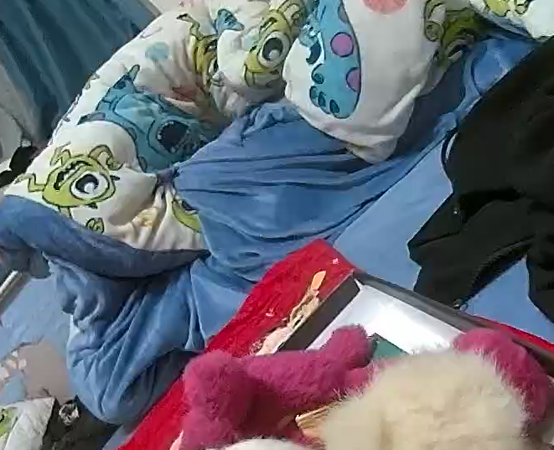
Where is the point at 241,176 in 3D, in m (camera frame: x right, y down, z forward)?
(-0.066, -0.092, 0.959)

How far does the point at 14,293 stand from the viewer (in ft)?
4.423

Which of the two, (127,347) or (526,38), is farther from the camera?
(127,347)

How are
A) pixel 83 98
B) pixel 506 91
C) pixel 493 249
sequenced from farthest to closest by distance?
pixel 83 98
pixel 506 91
pixel 493 249

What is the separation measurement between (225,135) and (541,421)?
911mm

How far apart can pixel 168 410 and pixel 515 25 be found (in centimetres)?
80.8

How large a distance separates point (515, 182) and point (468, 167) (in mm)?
135

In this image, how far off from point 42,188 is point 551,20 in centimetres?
89.3

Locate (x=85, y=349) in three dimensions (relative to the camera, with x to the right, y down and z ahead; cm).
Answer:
(-38.3, 22.0, 94.9)

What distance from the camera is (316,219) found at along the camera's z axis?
0.877m

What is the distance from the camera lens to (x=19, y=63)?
1.897 m

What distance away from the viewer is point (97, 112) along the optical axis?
1.043 metres

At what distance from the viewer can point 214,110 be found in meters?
1.244

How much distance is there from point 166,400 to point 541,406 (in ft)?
2.315

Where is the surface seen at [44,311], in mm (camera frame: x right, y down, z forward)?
(-670, 204, 1365)

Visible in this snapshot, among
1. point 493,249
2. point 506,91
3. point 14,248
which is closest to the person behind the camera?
point 493,249

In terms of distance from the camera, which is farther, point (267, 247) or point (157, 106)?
point (157, 106)

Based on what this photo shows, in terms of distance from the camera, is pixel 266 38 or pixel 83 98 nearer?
pixel 266 38

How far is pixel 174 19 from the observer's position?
1173 millimetres

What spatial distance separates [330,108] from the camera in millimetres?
856

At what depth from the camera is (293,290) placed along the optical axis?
2.171 ft

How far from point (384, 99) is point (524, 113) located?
52.3cm

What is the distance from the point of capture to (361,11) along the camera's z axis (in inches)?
31.02
